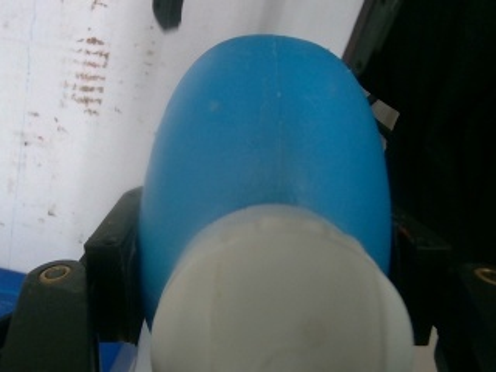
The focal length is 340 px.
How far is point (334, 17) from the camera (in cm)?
30.9
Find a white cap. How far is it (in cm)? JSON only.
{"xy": [281, 301], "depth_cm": 5.3}
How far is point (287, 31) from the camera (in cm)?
31.3
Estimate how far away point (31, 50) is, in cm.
32.6
